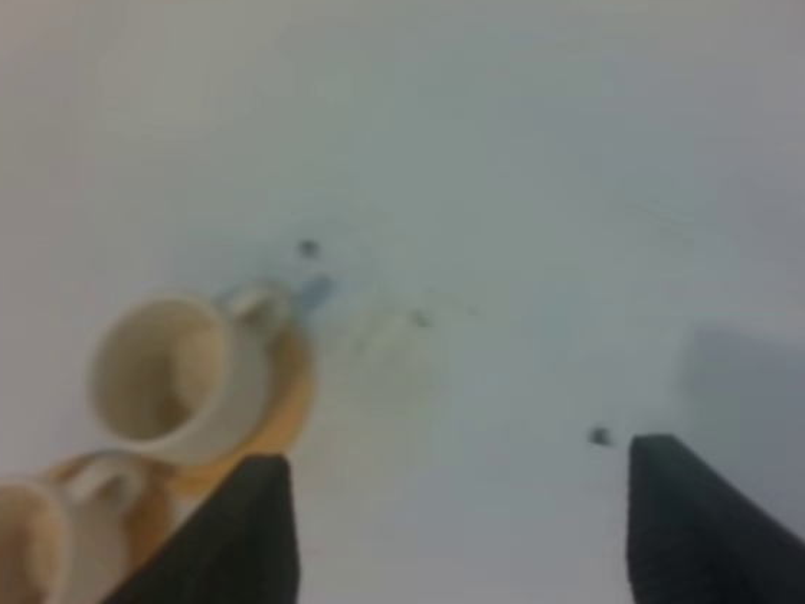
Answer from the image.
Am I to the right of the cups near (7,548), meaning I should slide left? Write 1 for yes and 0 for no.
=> 1
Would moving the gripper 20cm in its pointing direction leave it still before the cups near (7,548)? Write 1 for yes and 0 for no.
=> 0
